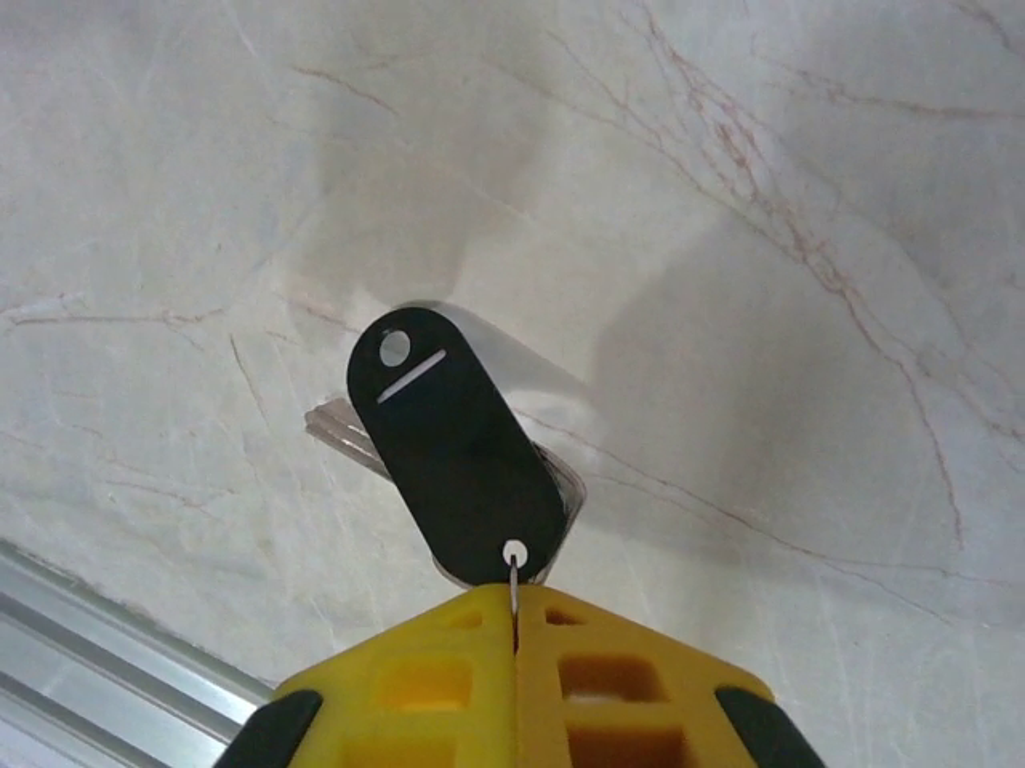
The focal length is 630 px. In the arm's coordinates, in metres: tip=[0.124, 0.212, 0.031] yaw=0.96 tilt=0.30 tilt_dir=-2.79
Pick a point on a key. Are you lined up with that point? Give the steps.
Key: at (353, 437)
Where the gripper would land: (546, 541)
Error right in the picture ≈ -0.037 m
Error up in the picture ≈ 0.018 m
Picture right, in the arm's axes = (cos(yaw), sin(yaw)) = (cos(0.96), sin(0.96)) = (0.574, 0.819)
Picture up, in the arm's axes = (-sin(yaw), cos(yaw)) = (-0.819, 0.574)
Move = error right · picture right + error up · picture up = -0.037 · (0.574, 0.819) + 0.018 · (-0.819, 0.574) = (-0.036, -0.020) m
Goal = tip + move = (0.124, 0.212) + (-0.036, -0.020) = (0.088, 0.192) m
Distance to move = √((-0.036)² + (-0.020)²) = 0.041 m
Lined up (within 0.02 m)? 0.041 ≥ 0.02, so no
